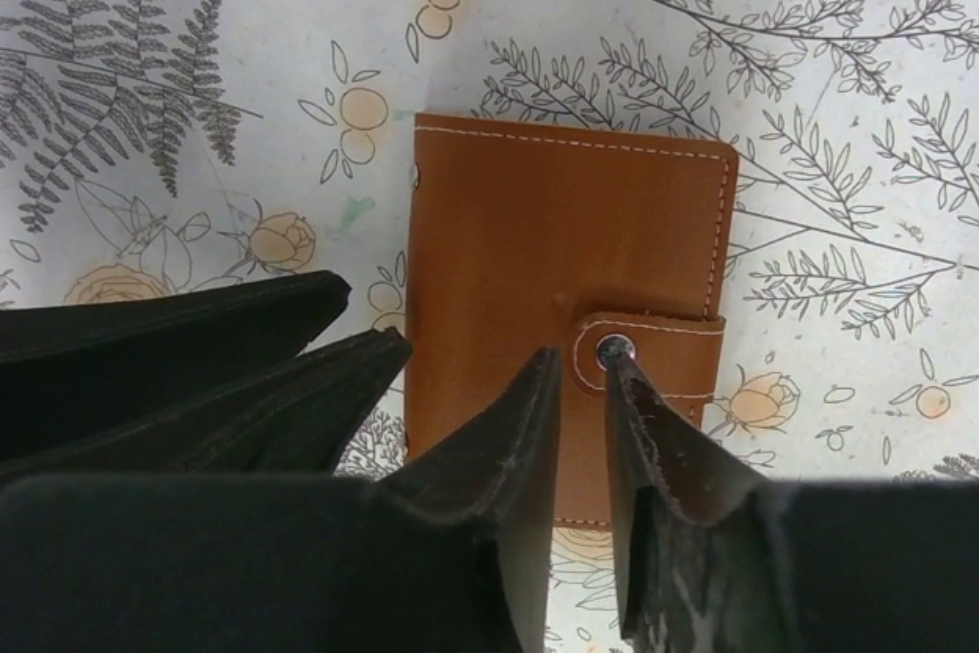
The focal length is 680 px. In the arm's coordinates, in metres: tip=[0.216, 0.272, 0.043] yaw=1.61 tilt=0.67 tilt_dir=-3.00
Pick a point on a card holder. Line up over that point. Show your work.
Card holder: pixel (571, 222)
Spot straight below the gripper: (588, 343)
Offset right in the image ≈ -0.004 m
Offset up in the image ≈ 0.029 m
Image right, in the arm's axes = (cos(yaw), sin(yaw)) = (cos(1.61), sin(1.61)) = (-0.039, 0.999)
Image up, in the arm's axes = (-sin(yaw), cos(yaw)) = (-0.999, -0.039)
Move = offset right × image right + offset up × image up = -0.004 × (-0.039, 0.999) + 0.029 × (-0.999, -0.039) = (-0.029, -0.005) m
Target = tip + move = (0.216, 0.272) + (-0.029, -0.005) = (0.187, 0.267) m
Length of the move = √((-0.029)² + (-0.005)²) = 0.029 m
Lined up already (within 0.02 m)? 0.029 ≥ 0.02, so no
